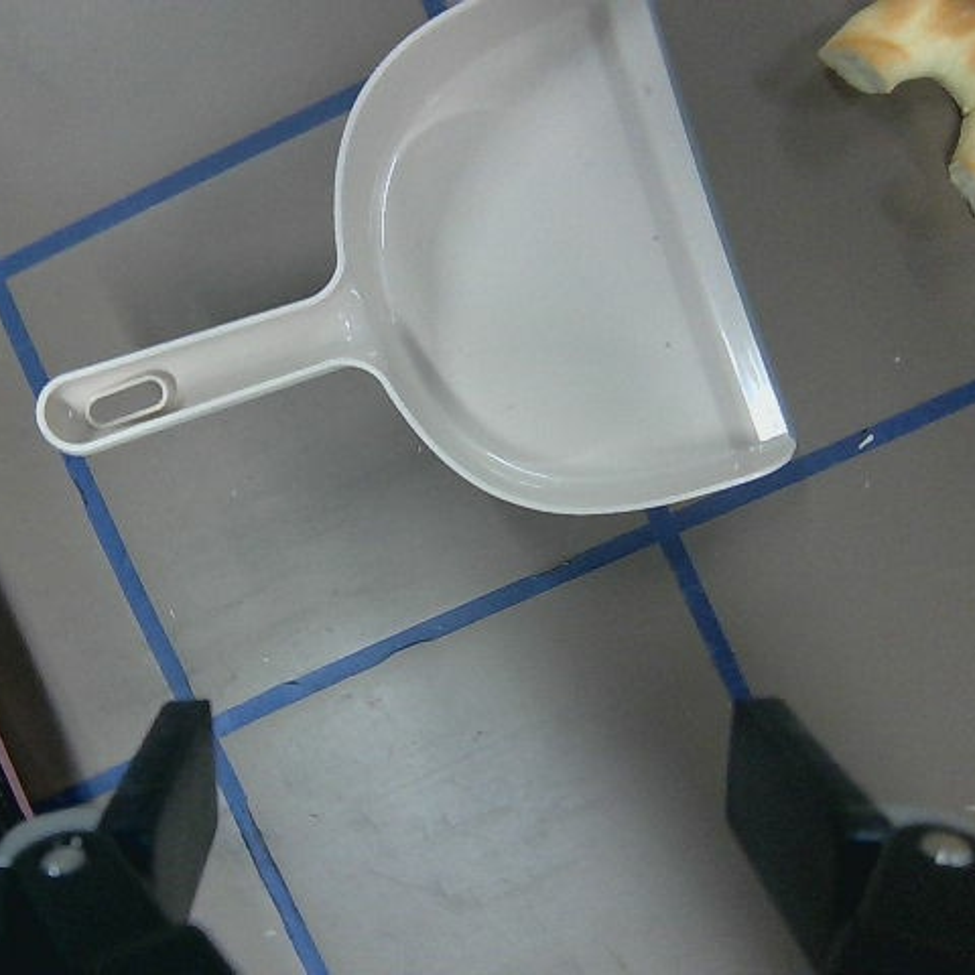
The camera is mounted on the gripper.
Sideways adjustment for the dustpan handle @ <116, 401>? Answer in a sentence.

The side-to-side move that centers the gripper on the dustpan handle @ <116, 401> is 126 millimetres to the left.

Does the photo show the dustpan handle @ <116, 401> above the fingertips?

Yes.

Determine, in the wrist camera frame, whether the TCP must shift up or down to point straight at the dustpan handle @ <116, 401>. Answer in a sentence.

As shown by the wrist cam, the gripper reaches the dustpan handle @ <116, 401> in aim by moving up.

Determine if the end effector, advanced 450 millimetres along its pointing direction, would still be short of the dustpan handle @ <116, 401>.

No.

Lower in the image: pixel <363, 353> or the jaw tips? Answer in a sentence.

The jaw tips are lower in the image.

